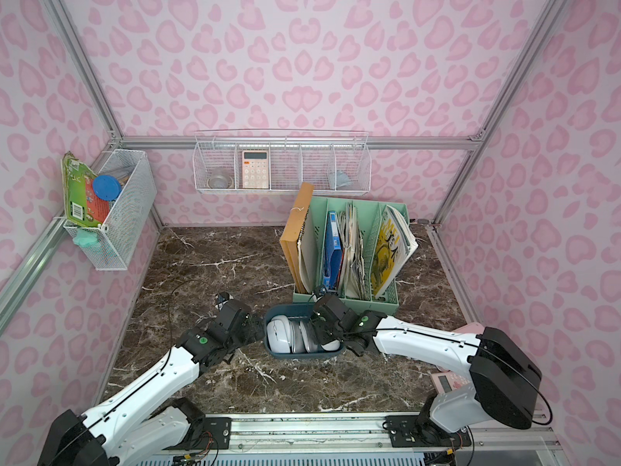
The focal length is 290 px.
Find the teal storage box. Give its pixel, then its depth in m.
(291, 309), 0.951 m
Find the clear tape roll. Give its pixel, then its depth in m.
(214, 181), 0.985 m
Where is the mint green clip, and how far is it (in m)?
(85, 237), 0.642 m
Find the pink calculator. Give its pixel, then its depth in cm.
(255, 168), 95.9 cm
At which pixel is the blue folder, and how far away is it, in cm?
(332, 276), 97.4 cm
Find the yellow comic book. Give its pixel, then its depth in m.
(398, 240), 0.844 m
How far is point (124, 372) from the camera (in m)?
0.853
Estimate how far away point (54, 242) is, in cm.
66.6
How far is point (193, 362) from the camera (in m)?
0.530
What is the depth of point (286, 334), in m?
0.875
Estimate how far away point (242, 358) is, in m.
0.876
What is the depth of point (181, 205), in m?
1.196
